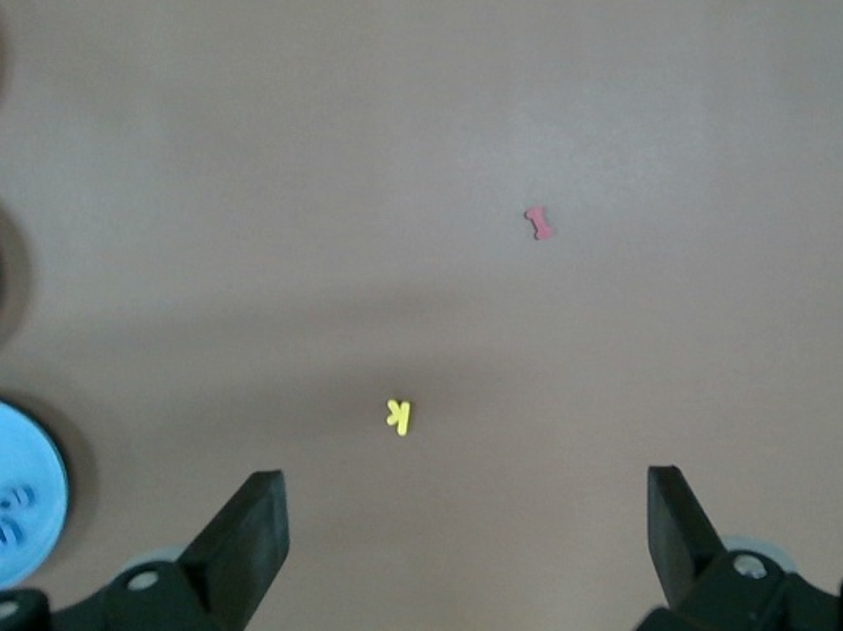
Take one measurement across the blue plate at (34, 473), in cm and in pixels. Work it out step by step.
Actual size ≈ 14.6 cm
Edges: (34, 423), (34, 571)
Size in the image = 571 - 423 = 148 px
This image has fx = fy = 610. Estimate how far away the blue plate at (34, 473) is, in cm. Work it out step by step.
Distance = focal length · actual size / size in the image = 610 · 14.6 / 148 = 60.2 cm
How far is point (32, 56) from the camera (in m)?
0.59
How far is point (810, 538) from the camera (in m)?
0.66
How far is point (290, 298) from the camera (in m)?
0.61
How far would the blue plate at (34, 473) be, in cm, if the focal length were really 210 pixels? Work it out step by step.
Distance = focal length · actual size / size in the image = 210 · 14.6 / 148 = 20.7 cm
